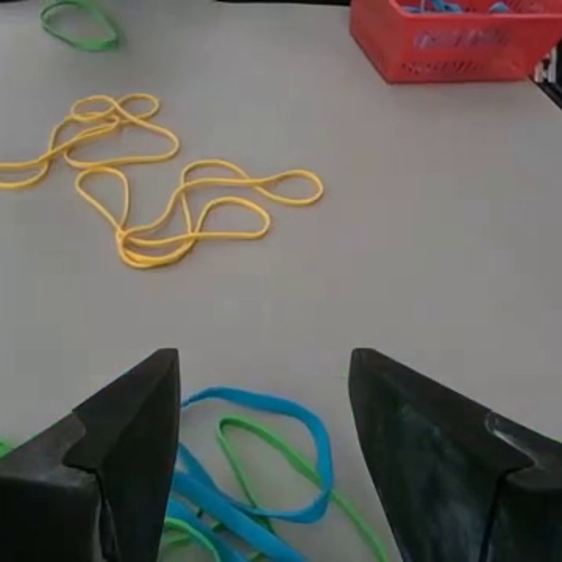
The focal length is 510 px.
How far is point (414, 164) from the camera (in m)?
0.328
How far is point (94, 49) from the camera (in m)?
0.390
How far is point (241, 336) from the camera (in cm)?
22.9
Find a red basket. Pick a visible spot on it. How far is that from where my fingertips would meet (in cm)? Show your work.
Where the fingertips would meet: pixel (265, 374), depth ≈ 11.0 cm
Red basket: pixel (475, 46), depth ≈ 37.8 cm
Forward = object depth - fingertip depth = 37.8 - 11.0 = 26.8 cm
Right of the fingertips ≈ 18.3 cm
Down from the fingertips ≈ -20.0 cm
Straight-line distance = sqrt(forward^2 + right^2 + down^2) = sqrt(26.8^2 + 18.3^2 + (-20.0)^2) = 38.1 cm
